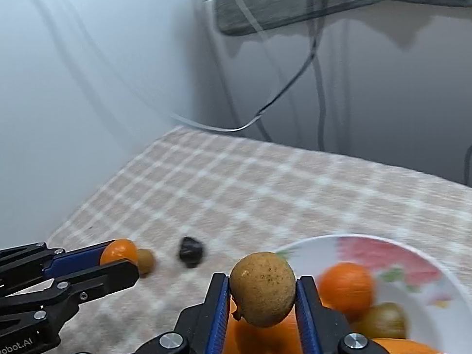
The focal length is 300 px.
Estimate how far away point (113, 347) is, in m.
0.214
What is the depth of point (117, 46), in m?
0.379
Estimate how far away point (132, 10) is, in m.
0.372
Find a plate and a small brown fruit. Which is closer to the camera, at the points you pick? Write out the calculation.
Plate: pixel (446, 291), depth ≈ 15.5 cm
Small brown fruit: pixel (262, 289), depth ≈ 10.6 cm
Comparison: 10.6 < 15.5
Answer: small brown fruit
